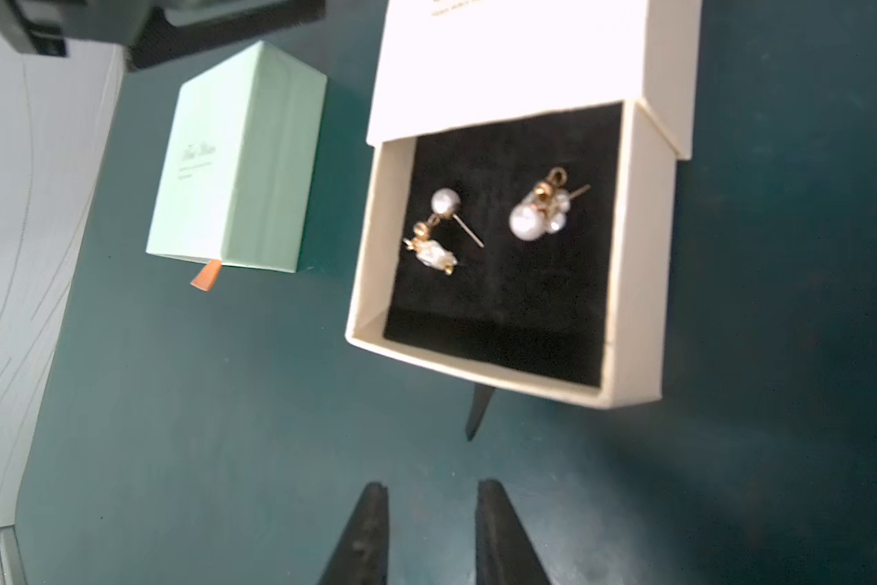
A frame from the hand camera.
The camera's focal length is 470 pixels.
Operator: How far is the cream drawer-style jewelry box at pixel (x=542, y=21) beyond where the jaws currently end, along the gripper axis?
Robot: approximately 5.3 centimetres
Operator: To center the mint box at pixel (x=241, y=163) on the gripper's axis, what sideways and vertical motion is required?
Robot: left: 7.9 centimetres, then up: 3.0 centimetres
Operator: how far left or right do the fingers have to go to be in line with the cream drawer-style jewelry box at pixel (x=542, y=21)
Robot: right: 2.4 centimetres
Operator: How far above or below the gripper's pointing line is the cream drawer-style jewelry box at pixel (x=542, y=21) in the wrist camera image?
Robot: up: 8.4 centimetres
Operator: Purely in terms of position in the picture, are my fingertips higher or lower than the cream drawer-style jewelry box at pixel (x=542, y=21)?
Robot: lower
